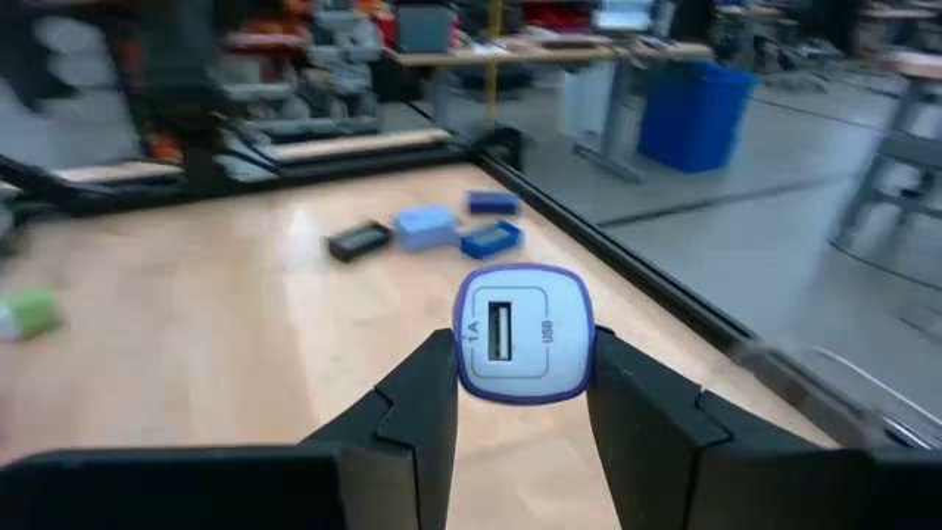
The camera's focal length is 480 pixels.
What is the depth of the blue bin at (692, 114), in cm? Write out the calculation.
Real size ≈ 63.7 cm
Opposite edges: (673, 168), (709, 61)
Apparent size = √((709 - 673)² + (168 - 61)²) = 113 px
Distance = focal length × real size / apparent size = 480 × 63.7 / 113 = 270.6 cm
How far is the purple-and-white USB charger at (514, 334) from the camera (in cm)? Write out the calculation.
Real size ≈ 2.9 cm
Opposite edges: (454, 334), (595, 334)
Apparent size = 595 - 454 = 141 px
Distance = focal length × real size / apparent size = 480 × 2.9 / 141 = 9.9 cm
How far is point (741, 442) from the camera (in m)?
0.058
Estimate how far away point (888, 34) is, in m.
4.458
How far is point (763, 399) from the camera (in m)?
0.326
